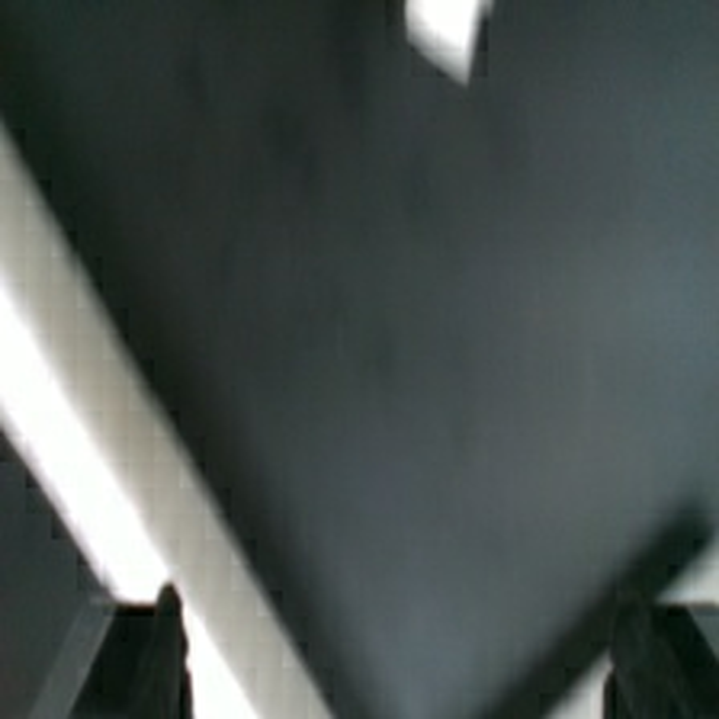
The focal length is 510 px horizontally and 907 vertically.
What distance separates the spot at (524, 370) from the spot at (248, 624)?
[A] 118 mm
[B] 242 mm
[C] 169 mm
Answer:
[A]
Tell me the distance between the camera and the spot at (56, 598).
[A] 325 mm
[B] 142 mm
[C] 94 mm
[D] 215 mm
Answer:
[D]
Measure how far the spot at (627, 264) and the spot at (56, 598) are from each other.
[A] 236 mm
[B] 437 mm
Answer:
[A]
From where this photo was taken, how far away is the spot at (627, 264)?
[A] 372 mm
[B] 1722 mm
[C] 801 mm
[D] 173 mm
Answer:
[D]
